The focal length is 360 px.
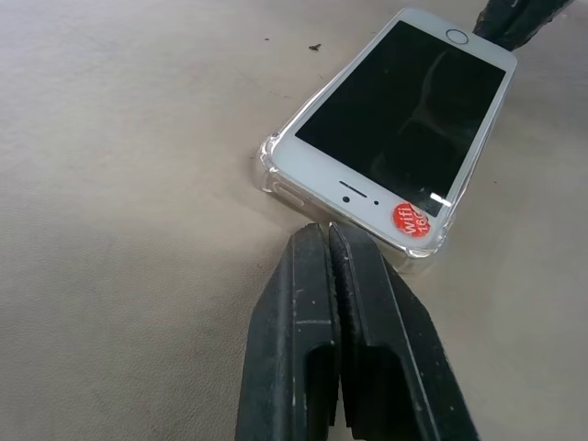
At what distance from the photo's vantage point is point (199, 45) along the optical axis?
137 mm

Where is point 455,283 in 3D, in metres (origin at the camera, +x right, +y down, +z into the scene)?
(0.048, 0.018, 0.108)

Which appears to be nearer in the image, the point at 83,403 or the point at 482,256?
the point at 83,403

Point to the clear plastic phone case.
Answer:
[269, 163]

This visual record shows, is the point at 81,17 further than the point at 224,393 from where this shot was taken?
Yes

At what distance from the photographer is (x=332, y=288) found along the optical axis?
0.218 feet

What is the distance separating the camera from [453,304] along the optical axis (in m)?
0.10

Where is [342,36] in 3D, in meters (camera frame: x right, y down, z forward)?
(0.021, -0.081, 0.157)

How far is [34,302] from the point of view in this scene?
8.3 centimetres

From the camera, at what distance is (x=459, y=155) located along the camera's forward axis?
121 mm

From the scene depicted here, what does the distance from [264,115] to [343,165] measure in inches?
1.43

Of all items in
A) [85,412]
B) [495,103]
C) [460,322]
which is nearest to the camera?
[85,412]

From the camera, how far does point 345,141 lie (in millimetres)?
115

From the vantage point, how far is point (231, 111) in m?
0.12

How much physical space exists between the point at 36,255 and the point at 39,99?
5.4cm

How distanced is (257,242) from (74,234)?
4.7 cm

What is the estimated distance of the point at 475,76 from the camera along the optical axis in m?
0.14

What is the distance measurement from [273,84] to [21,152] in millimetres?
83
